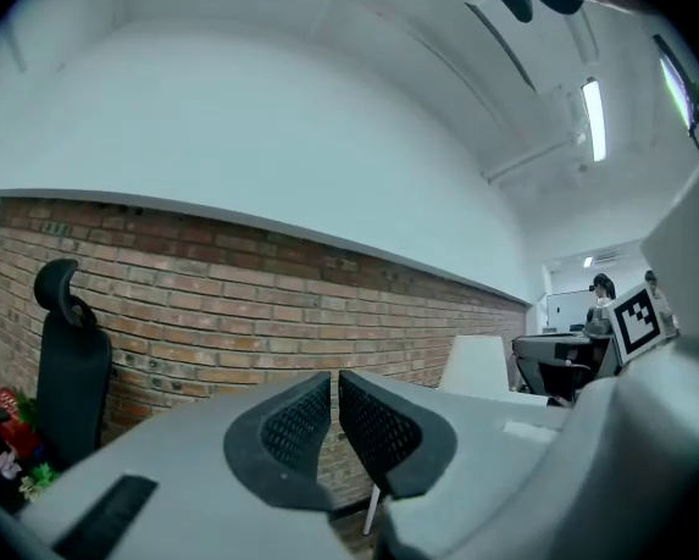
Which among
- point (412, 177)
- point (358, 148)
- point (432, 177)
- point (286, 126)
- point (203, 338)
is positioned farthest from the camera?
point (432, 177)

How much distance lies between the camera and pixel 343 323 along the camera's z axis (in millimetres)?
772

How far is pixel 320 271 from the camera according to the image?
0.754m

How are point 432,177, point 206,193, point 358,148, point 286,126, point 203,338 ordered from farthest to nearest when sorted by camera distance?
point 432,177, point 358,148, point 286,126, point 203,338, point 206,193

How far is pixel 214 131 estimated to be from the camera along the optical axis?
45.9cm

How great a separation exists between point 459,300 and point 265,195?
1355mm

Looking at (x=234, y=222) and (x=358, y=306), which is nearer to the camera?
(x=234, y=222)

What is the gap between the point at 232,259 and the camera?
58.9 centimetres

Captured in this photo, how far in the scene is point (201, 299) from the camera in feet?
1.706

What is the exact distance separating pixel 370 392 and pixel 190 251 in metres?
0.729

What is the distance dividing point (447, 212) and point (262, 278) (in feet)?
3.711

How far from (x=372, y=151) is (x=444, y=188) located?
0.618 meters

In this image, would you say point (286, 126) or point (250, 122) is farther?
point (286, 126)

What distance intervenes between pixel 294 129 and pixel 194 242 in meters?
0.601

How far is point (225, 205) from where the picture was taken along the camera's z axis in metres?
0.470

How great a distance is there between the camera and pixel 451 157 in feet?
4.427

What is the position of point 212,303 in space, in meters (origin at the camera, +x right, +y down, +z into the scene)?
(-0.467, 0.081, 0.538)

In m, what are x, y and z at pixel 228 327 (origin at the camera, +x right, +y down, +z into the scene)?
(-0.415, 0.167, 0.553)

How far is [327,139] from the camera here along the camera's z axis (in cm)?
70.0

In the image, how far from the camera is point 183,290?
49.1cm

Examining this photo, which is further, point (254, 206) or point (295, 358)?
point (295, 358)

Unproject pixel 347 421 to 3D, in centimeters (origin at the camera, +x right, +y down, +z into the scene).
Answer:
(0.0, 8.4, 9.4)

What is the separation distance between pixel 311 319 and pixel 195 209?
0.567m
